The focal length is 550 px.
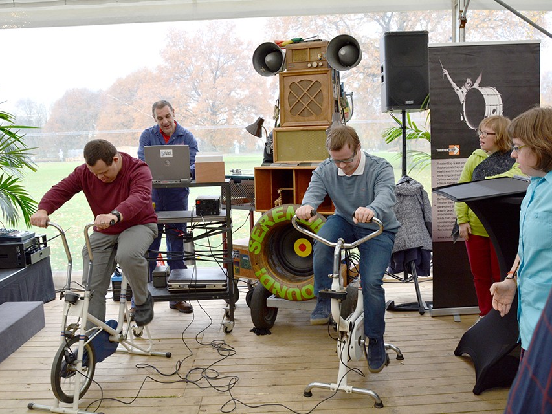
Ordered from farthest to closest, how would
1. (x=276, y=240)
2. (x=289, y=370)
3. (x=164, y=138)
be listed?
(x=164, y=138) → (x=276, y=240) → (x=289, y=370)

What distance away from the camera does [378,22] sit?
5616 mm

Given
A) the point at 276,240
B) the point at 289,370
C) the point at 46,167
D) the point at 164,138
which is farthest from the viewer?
the point at 46,167

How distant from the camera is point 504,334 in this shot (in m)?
3.11

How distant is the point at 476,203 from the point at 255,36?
3.79 meters

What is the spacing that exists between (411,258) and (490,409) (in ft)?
5.45

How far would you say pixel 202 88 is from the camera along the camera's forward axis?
619 centimetres

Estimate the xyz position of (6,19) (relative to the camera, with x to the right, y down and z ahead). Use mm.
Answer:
(-2547, -1775, 5282)

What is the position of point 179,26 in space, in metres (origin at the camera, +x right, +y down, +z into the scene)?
(-0.99, -1.86, 5.73)

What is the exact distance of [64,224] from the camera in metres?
6.68

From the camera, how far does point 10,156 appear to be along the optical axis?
5.15 meters

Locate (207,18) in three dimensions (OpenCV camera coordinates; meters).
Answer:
(-0.65, -1.78, 5.26)

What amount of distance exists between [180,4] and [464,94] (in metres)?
2.77

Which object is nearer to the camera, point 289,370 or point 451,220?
point 289,370

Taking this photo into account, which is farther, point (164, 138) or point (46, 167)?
point (46, 167)

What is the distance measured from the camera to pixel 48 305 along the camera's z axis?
5.13 meters

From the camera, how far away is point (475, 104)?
4128 mm

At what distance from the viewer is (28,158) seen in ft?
17.8

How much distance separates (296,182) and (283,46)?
1153 mm

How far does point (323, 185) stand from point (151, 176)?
1257 millimetres

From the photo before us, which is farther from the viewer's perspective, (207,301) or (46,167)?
(46,167)

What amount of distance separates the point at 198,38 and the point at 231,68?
48 cm

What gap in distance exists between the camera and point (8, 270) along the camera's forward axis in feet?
15.3
